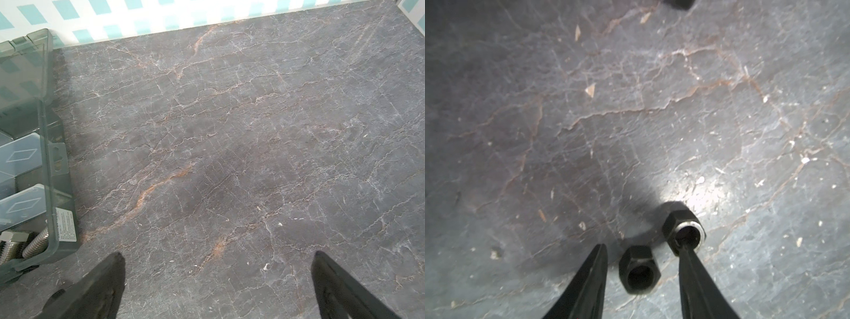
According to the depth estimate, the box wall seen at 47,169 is 8.8 inches from the camera.
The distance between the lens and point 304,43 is 13.5 inches.
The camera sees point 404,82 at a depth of 11.8 inches.
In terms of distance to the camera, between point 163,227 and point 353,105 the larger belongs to point 353,105.
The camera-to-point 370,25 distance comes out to 13.9 inches.
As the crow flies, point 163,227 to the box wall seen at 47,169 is 5.6 inches.
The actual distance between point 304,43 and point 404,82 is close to 6.7 inches.
